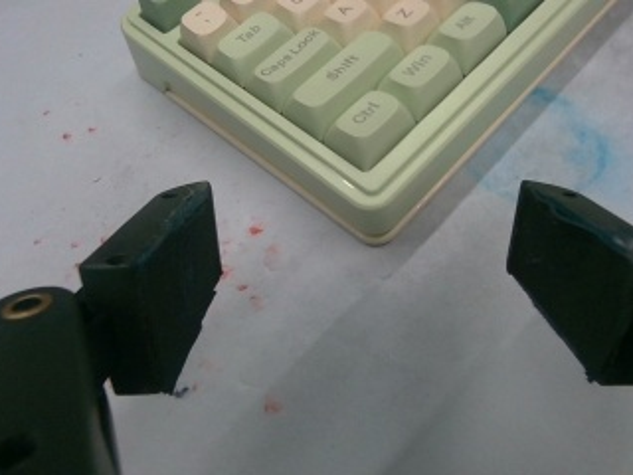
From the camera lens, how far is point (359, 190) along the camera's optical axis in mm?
122

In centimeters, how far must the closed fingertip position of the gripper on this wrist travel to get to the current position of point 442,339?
4.1

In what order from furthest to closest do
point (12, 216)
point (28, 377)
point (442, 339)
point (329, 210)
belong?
point (12, 216) > point (329, 210) > point (442, 339) > point (28, 377)

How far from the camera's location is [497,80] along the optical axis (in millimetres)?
130

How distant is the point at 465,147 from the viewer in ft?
0.441

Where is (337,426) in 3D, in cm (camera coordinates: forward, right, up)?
(11.3, 0.6, -5.0)

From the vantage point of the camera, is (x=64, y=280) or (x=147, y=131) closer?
(x=64, y=280)

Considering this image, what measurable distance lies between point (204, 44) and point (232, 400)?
11.8 cm

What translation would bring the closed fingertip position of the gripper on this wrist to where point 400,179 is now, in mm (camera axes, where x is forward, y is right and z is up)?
(14, 13, 12)

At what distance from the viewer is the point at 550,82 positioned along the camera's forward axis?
149 millimetres

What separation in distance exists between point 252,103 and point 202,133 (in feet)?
0.143

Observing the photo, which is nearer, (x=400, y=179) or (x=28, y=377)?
(x=28, y=377)

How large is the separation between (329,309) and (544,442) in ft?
0.214

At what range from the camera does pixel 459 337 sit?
0.381 feet

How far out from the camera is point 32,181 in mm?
187

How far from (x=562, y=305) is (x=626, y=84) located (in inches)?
4.08

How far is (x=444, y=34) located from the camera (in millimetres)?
131

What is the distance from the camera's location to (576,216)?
0.082 metres

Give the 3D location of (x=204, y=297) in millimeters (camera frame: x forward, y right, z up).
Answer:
(101, -26, -14)

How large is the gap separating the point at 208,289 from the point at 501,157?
102mm

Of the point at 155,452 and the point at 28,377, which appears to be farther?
the point at 155,452

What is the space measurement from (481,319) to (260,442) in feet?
0.226

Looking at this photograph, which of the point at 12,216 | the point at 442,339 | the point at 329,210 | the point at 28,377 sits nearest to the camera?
the point at 28,377

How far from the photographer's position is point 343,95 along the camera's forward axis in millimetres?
130

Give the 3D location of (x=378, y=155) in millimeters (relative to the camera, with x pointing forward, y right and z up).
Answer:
(123, 18, 24)

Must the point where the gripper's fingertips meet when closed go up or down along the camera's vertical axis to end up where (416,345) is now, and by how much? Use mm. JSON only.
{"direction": "down", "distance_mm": 34}

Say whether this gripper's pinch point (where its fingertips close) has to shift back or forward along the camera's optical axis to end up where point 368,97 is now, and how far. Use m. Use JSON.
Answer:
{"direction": "forward", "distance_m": 0.019}
